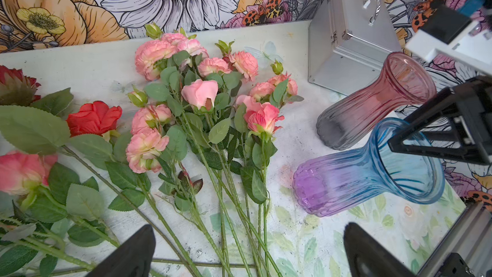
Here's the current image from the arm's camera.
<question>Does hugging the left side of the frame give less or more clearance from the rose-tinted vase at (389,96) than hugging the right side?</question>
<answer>more</answer>
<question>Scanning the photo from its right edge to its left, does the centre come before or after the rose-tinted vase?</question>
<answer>after</answer>
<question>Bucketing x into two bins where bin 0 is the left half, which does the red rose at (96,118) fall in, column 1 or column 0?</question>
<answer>column 0</answer>
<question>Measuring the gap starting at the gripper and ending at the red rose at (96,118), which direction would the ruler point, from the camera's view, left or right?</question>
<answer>left</answer>
